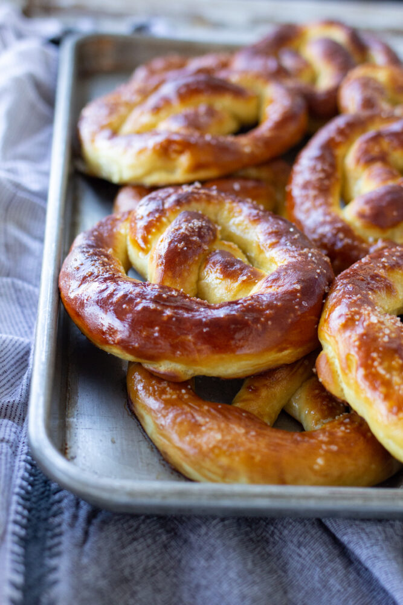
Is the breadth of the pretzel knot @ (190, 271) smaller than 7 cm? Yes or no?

no

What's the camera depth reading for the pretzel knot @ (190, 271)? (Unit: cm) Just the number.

42.5

